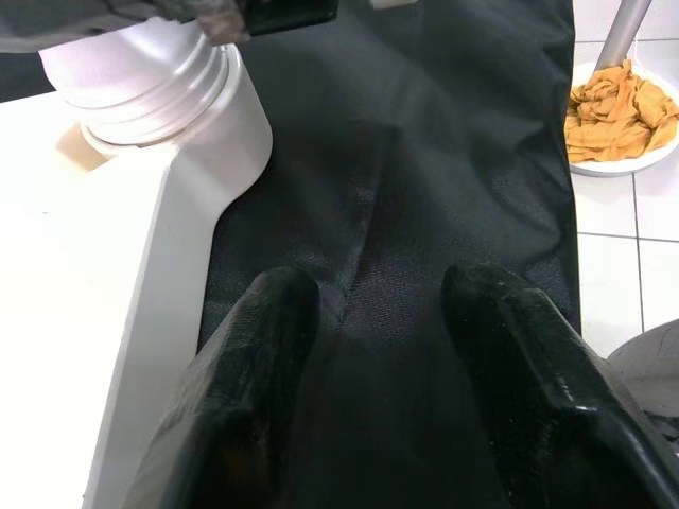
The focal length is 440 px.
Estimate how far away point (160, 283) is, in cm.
10.4
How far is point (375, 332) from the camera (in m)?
0.12
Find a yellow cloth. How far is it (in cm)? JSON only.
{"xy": [621, 117], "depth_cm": 86.6}
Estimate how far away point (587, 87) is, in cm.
88.9
